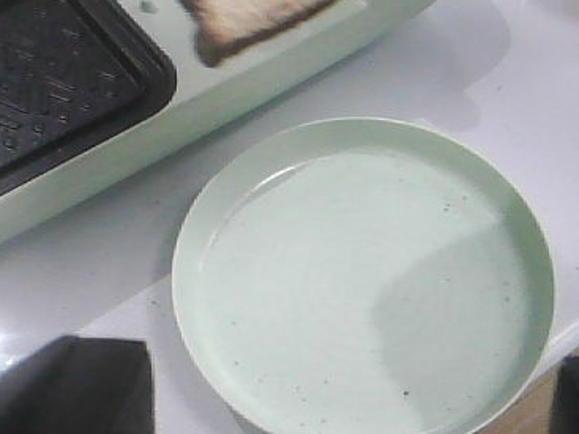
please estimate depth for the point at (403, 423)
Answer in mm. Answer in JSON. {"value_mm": 345}
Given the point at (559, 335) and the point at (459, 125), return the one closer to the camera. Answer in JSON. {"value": "point at (559, 335)"}
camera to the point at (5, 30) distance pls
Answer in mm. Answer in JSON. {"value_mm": 405}
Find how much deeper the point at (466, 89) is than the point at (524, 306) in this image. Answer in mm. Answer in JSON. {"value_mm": 88}
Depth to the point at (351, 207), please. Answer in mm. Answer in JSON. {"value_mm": 410}
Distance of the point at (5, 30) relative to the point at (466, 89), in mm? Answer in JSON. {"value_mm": 254}
